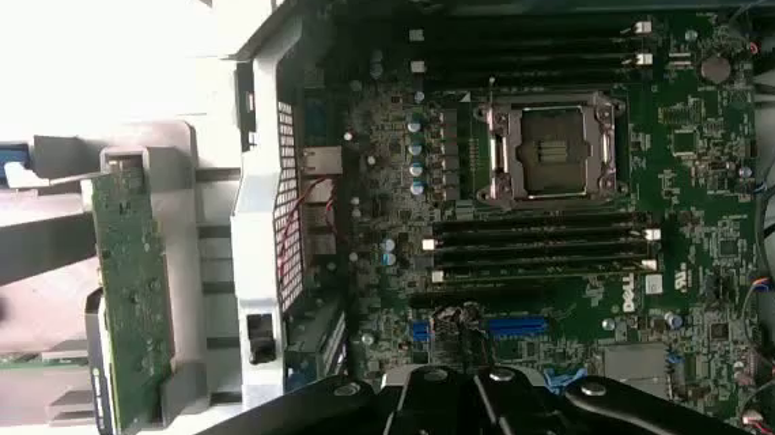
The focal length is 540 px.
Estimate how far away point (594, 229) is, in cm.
36.9
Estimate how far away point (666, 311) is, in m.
0.38
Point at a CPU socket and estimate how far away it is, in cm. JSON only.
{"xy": [551, 140], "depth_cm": 36.6}
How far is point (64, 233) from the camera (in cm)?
33.2
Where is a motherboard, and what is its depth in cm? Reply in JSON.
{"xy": [536, 208], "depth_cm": 36.7}
